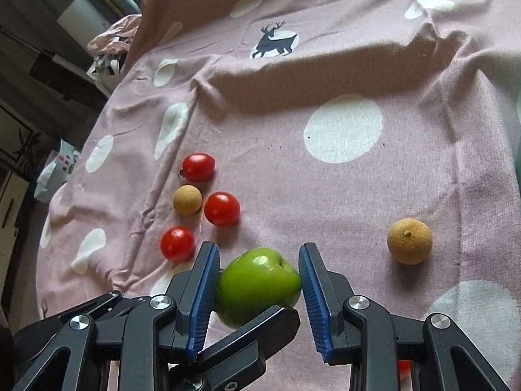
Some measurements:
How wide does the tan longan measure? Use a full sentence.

The real width of the tan longan is roughly 29 mm.

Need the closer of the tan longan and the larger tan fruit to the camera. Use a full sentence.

Looking at the tan longan and the larger tan fruit, the camera sits closer to the larger tan fruit.

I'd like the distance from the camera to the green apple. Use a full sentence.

The distance from the camera to the green apple comes out to 100 mm.

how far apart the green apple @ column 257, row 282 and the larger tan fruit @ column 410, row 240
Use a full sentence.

The green apple and the larger tan fruit are 87 mm apart.

